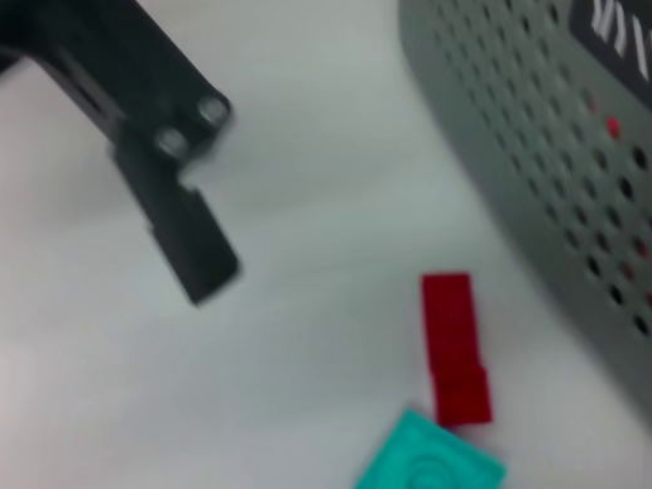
The teal block seen at column 430, row 485 or pixel column 169, row 4: which one is nearer the camera? teal block seen at column 430, row 485
Find the distance between the red block seen at column 454, row 345 and the teal block seen at column 430, row 485. Measure in inches. Digits only. 1.7
Find the distance between pixel column 507, row 478 and pixel column 512, row 4. Measure in inches. Digits only. 5.1
